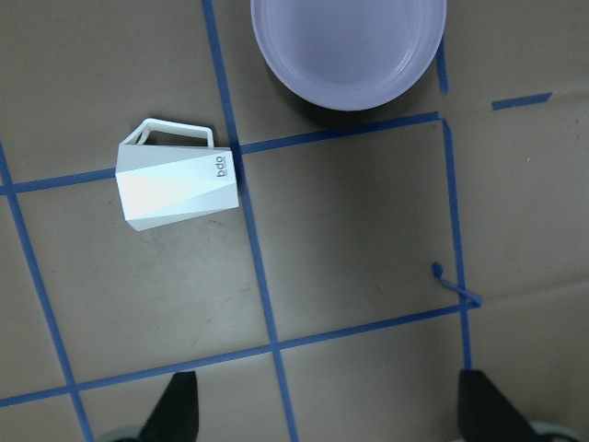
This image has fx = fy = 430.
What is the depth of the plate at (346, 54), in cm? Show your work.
Actual span ≈ 17.9 cm
Edge pixels: (263, 55), (433, 55)
Apparent span = 433 - 263 = 170 px
Depth = focal length * actual span / apparent span = 430 * 17.9 / 170 = 45.3 cm
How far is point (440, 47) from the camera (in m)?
0.470
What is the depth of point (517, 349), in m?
0.561
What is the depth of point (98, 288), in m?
0.478
